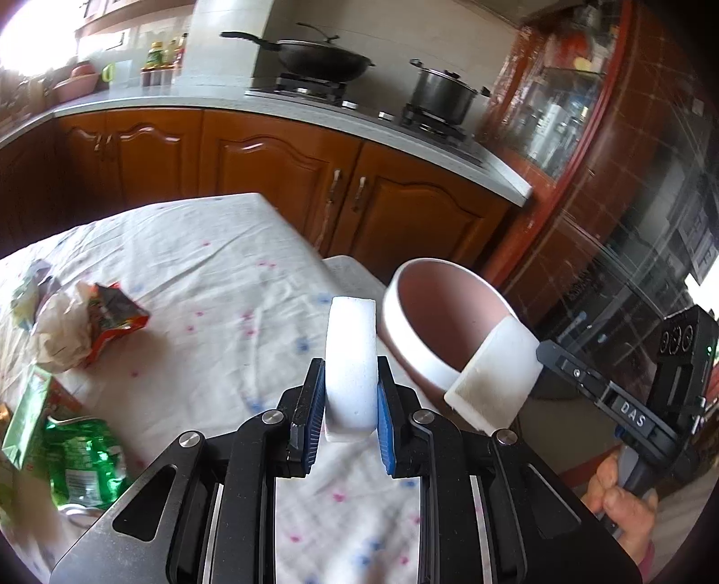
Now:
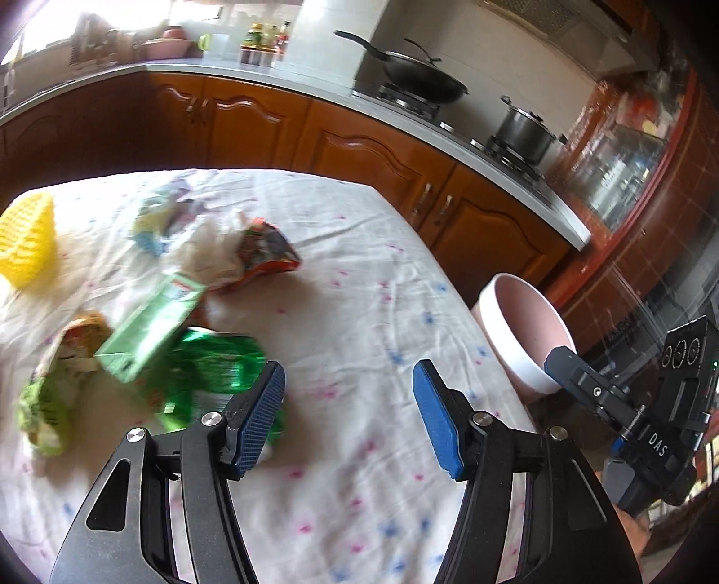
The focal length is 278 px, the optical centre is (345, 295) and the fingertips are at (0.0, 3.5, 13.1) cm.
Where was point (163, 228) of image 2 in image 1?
[32, 315]
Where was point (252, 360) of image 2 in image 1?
[96, 440]
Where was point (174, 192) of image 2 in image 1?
[34, 276]
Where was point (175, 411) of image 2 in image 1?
[57, 490]
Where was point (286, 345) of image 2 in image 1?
[140, 412]
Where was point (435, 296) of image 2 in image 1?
[314, 314]
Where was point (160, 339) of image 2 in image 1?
[31, 430]
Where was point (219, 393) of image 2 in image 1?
[82, 470]
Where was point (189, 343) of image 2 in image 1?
[50, 431]
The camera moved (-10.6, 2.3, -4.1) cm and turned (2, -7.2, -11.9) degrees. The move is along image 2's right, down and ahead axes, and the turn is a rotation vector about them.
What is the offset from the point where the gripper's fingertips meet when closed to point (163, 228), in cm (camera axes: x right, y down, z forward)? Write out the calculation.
Same point in image 1: (32, 315)
Lens distortion: too large to triangulate
Depth by eye ≈ 19.8 cm
Right of the camera ≈ -15.8 cm
Down from the camera ≈ -5.8 cm
From the fingertips = (right, down, depth) - fingertips = (-15.8, -5.8, 19.8) - (0.0, 3.5, 13.1) = (-15.8, -9.3, 6.7) cm
Is that point where the fingertips would close? no
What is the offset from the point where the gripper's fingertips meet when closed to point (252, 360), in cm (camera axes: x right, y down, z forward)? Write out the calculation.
Same point in image 1: (96, 440)
Lens distortion: too large to triangulate
Depth by eye ≈ 16.1 cm
Right of the camera ≈ -5.8 cm
Down from the camera ≈ 4.0 cm
From the fingertips = (right, down, depth) - fingertips = (-5.8, 4.0, 16.1) - (0.0, 3.5, 13.1) = (-5.8, 0.5, 3.0) cm
Is that point where the fingertips would close? no
